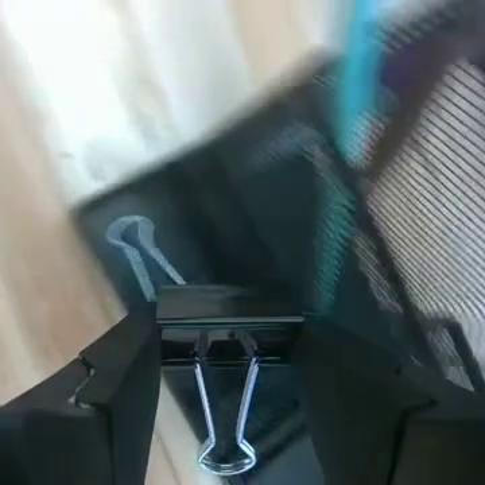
1. Does the teal pen at (353, 121) sit sideways between the black binder clip at (227, 321) and the image's right edge?
yes
2. Which way could the black binder clip at (227, 321) slide in the image and risk hitting the teal pen at (353, 121), right or left?
right
3. Suppose the photo is turned upside down. Does the black binder clip at (227, 321) end up nearer the top than the teal pen at (353, 121)?
yes
